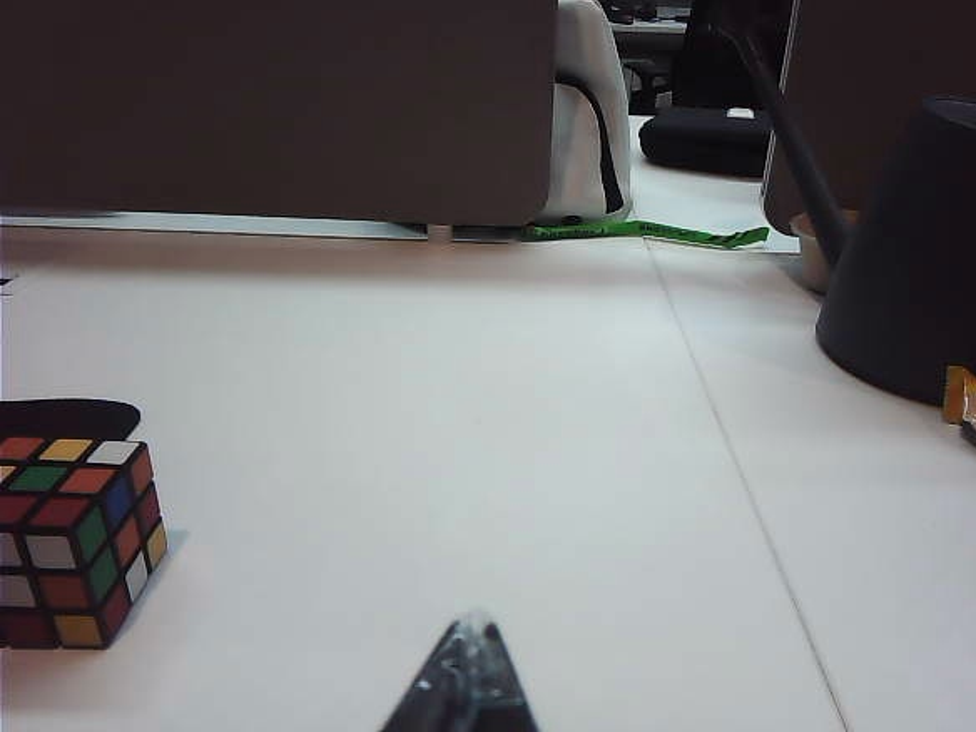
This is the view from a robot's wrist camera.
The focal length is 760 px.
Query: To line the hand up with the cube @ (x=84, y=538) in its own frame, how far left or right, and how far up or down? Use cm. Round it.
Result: 16 cm to the left, 13 cm down.
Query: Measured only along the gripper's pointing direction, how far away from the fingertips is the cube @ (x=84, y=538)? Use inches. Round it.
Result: 5 in.
